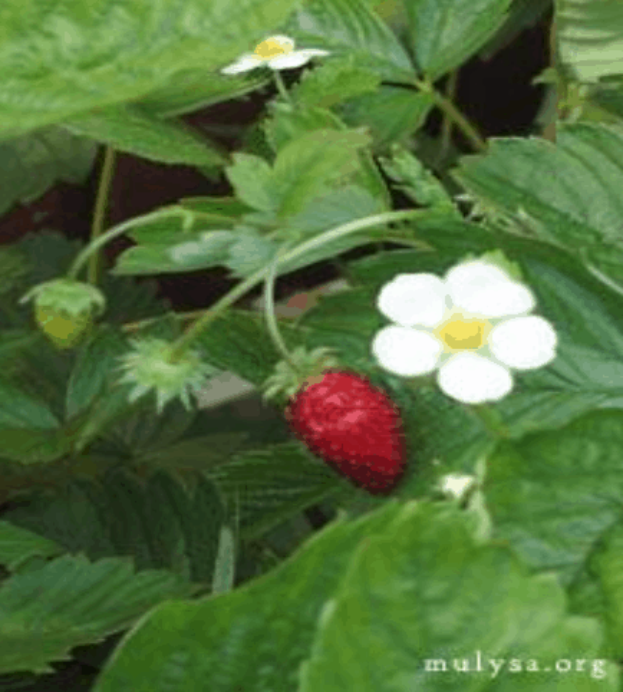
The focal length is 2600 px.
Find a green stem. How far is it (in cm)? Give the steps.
Pixel: (280, 262)
Edge pixels: (171, 351), (424, 210)
Apparent size = sqrt((424 - 171)^2 + (351 - 210)^2) = 290 px
True size ≈ 3.0 cm
Distance = focal length * true size / apparent size = 2600 * 3.0 / 290 = 26.9 cm
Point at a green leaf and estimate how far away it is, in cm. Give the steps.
Pixel: (134, 520)
Edge pixels: (10, 511), (220, 529)
Apparent size = sqrt((220 - 10)^2 + (529 - 511)^2) = 211 px
True size ≈ 2.5 cm
Distance = focal length * true size / apparent size = 2600 * 2.5 / 211 = 30.8 cm
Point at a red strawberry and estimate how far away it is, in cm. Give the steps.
Pixel: (350, 428)
Edge pixels: (306, 381), (399, 478)
Apparent size = sqrt((399 - 306)^2 + (478 - 381)^2) = 134 px
True size ≈ 1.4 cm
Distance = focal length * true size / apparent size = 2600 * 1.4 / 134 = 27.2 cm
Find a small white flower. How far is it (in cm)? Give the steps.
Pixel: (462, 330)
Edge pixels: (379, 309), (557, 340)
Apparent size = sqrt((557 - 379)^2 + (340 - 309)^2) = 181 px
True size ≈ 1.8 cm
Distance = focal length * true size / apparent size = 2600 * 1.8 / 181 = 25.9 cm
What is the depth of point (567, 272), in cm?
27.1
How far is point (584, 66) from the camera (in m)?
0.32
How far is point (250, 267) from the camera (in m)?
0.28
